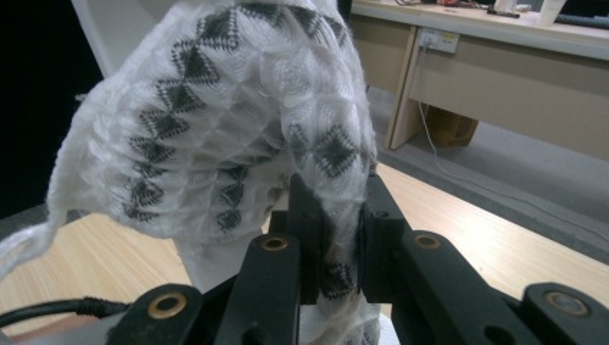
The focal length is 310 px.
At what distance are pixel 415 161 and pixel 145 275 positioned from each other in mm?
1690

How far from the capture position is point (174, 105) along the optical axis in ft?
0.257

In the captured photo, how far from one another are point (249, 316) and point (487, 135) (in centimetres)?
242.9

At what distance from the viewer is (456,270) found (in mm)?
60

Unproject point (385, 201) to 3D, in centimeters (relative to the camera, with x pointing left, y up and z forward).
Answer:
(-2.1, -0.8, 8.1)

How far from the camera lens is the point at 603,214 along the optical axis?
149.3 centimetres

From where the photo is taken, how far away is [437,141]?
6.405 ft

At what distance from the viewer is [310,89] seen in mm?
74

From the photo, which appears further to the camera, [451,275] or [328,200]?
[328,200]

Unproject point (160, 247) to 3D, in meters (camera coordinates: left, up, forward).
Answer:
(0.167, -0.088, 0.362)

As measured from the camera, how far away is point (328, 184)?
7.9 centimetres

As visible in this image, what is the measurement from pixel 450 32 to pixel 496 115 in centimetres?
43.2

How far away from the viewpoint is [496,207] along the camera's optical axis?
149.9 cm

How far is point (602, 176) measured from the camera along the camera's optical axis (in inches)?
69.79

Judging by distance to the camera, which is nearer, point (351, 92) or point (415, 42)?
point (351, 92)

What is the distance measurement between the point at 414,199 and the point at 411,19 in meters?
1.301

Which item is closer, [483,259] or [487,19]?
[483,259]
